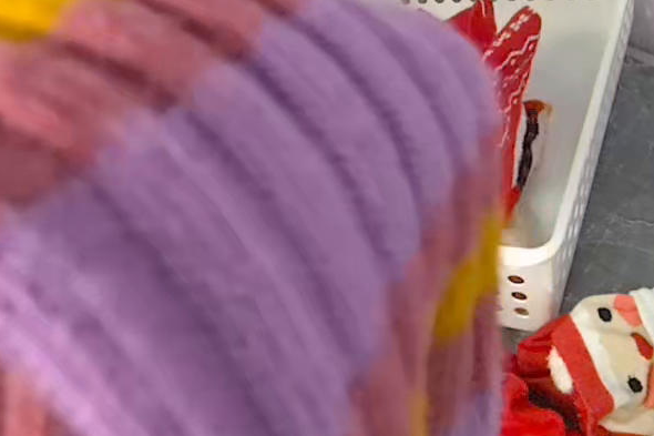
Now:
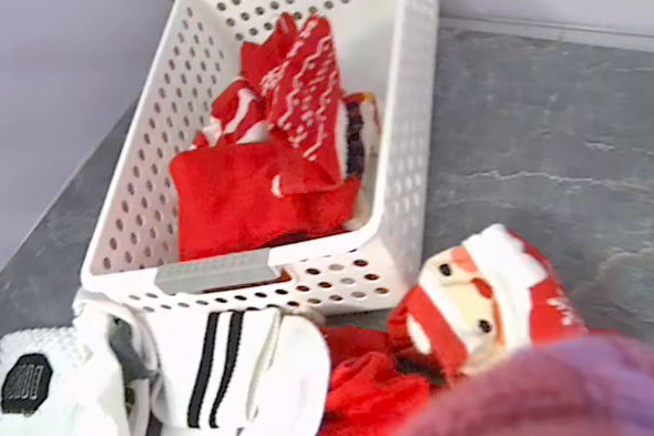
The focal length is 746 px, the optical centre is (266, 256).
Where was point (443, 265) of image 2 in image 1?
[603, 309]
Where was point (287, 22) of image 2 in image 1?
[484, 4]
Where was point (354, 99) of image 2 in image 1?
[533, 105]
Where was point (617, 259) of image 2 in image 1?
out of view
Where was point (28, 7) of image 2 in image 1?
out of view
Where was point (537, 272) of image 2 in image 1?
out of view
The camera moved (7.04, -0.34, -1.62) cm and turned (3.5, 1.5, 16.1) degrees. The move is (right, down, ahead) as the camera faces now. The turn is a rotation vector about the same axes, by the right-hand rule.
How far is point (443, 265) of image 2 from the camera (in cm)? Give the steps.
Same point in image 1: (603, 309)
Lens distortion: small
Without the rotation = (603, 309) rotated by (-3.5, -1.5, -16.1) degrees = (589, 261)
Parallax in x = 589 − 443 = 146 px
Pixels from centre = 589 − 266 = 323 px
Depth = (focal length × move right − pixels from centre × move ahead) / parallax = (746 × 7.04 − 323 × (-1.62)) / 146 = (5251.84 − (-523.26)) / 146 = 5775.1 / 146 = 39.6 cm
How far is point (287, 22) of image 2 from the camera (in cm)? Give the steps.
Same point in image 1: (484, 4)
Lens distortion: small, but non-square pixels can throw off triangulation
Depth ≈ 49.0 cm
